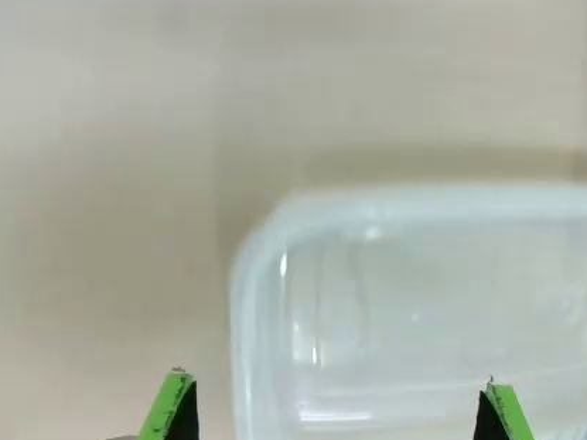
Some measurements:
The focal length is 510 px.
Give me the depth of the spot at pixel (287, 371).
314 mm
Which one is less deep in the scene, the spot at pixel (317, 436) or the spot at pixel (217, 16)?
the spot at pixel (217, 16)
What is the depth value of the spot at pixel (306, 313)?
303 mm
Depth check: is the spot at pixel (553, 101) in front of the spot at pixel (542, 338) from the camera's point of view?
yes
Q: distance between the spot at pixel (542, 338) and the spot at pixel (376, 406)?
127 mm
